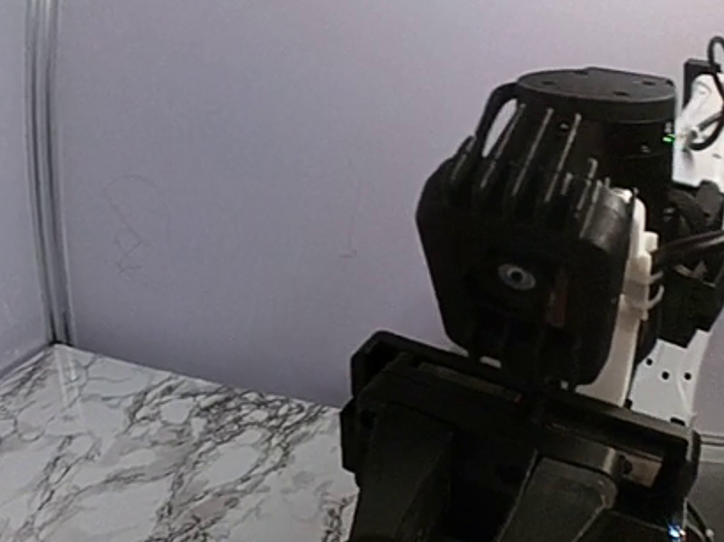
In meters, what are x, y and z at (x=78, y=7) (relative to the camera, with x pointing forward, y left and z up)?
(0.691, 0.382, 0.355)

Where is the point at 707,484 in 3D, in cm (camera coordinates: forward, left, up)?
(56.4, -38.8, -23.9)

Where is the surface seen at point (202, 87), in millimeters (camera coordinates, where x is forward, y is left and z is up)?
(683, 194, 222)

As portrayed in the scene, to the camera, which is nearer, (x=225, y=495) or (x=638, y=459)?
(x=638, y=459)

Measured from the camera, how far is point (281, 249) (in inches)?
28.31

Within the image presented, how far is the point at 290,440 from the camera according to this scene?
0.63 m

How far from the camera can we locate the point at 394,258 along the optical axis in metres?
0.69

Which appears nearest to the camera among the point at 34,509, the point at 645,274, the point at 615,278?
the point at 615,278

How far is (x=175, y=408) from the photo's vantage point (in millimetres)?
670

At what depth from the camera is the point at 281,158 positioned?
2.248 feet

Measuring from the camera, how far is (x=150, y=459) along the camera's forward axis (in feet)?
1.89

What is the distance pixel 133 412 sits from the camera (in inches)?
25.65

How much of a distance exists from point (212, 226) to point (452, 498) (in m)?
0.63

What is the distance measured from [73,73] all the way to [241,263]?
357 mm

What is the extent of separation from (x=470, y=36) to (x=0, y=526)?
675 millimetres

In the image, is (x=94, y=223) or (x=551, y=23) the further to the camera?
(x=94, y=223)

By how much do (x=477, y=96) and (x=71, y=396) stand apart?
59.2 cm

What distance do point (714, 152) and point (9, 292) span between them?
82.8cm

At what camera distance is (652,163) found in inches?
7.05

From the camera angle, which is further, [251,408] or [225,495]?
[251,408]

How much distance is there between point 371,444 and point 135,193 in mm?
692

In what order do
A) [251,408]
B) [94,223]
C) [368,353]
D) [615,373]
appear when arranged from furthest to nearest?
[94,223], [251,408], [368,353], [615,373]

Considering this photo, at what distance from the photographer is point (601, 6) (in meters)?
0.55
